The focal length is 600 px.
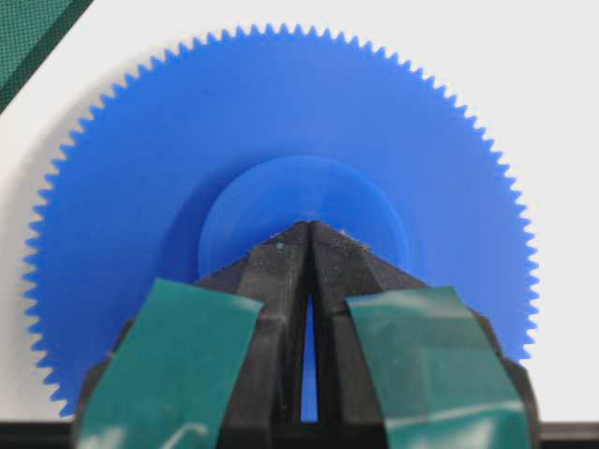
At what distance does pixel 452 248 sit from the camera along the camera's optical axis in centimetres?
15.2

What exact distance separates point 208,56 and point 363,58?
1.59 inches

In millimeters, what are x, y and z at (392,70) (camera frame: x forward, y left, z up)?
(156, -27, 39)

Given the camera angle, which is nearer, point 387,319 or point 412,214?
point 387,319

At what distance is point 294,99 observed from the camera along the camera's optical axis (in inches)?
6.01

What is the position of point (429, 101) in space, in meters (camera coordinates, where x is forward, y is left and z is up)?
(0.157, -0.037, 0.031)

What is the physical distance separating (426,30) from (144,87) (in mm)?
89

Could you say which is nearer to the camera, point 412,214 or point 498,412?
point 498,412

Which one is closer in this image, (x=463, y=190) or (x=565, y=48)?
(x=463, y=190)

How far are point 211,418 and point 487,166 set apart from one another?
11.8cm

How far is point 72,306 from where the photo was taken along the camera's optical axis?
13.9 centimetres

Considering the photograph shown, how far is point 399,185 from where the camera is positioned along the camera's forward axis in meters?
0.15

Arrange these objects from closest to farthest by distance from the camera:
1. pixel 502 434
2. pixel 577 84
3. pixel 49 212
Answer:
pixel 502 434 < pixel 49 212 < pixel 577 84

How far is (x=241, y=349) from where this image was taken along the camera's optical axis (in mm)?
72

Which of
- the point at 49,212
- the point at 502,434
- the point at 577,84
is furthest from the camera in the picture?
the point at 577,84

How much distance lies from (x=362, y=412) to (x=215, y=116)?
10.2cm

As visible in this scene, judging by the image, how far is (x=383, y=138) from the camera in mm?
154

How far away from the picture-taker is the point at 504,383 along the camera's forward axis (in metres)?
0.07

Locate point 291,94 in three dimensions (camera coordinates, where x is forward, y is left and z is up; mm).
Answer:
(153, -1, 32)

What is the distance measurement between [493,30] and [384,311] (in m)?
0.14

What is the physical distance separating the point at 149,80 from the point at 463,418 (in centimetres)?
11.6

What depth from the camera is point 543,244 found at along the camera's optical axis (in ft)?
0.59

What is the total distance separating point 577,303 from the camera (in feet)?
0.59
